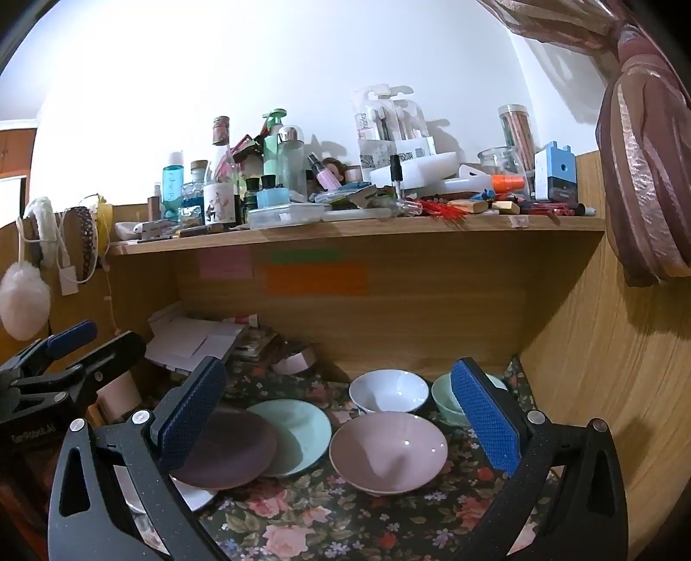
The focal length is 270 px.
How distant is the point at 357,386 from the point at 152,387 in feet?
1.431

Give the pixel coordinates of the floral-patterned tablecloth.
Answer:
(302, 518)

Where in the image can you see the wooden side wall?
[605, 367]

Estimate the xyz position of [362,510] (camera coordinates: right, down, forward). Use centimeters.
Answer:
(2.9, 27.7, 24.2)

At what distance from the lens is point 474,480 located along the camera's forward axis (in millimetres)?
259

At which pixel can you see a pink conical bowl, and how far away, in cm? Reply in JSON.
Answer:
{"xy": [389, 451], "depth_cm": 33.8}

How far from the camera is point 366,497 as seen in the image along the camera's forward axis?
26.2 cm

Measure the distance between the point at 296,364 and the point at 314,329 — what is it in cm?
8.6

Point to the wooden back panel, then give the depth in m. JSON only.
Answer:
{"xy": [389, 319], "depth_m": 0.492}

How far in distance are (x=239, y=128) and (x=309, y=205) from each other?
0.381 meters

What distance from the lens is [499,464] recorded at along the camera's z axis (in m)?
0.058

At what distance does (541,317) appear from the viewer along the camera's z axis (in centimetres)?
35.3

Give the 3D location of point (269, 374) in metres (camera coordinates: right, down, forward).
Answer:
(-0.122, 0.158, 0.444)

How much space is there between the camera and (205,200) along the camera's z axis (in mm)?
313

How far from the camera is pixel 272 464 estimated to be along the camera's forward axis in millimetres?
326

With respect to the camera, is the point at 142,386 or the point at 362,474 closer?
the point at 362,474

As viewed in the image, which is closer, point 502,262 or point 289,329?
point 502,262

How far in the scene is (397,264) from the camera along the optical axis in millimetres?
461

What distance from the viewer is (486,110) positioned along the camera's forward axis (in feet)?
1.180

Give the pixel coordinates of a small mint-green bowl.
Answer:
(447, 399)

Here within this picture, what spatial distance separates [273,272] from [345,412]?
30.4 centimetres

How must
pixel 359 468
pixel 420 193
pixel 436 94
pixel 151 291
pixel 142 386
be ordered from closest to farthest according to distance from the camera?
pixel 420 193
pixel 359 468
pixel 436 94
pixel 142 386
pixel 151 291
